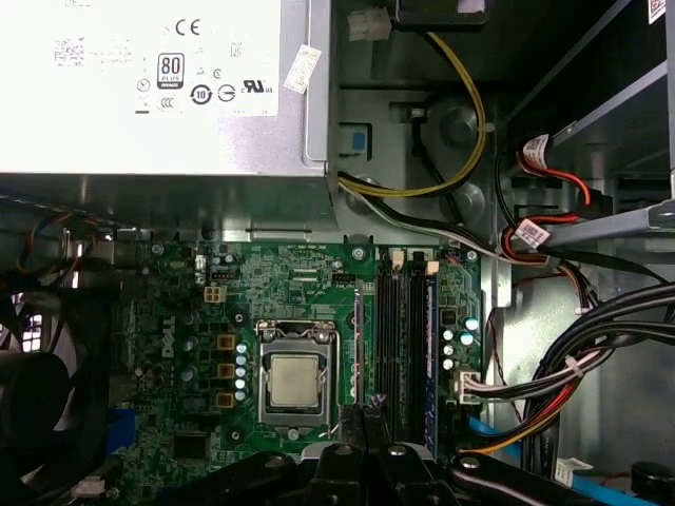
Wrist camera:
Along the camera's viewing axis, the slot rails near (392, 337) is 0.26m out.
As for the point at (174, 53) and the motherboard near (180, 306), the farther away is the motherboard near (180, 306).
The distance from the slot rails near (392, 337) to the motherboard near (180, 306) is 0.14m.
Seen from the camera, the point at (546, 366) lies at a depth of 0.22m.
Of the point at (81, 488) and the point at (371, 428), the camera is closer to the point at (371, 428).
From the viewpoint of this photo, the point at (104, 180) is 0.14m away.
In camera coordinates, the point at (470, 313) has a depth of 0.27m.
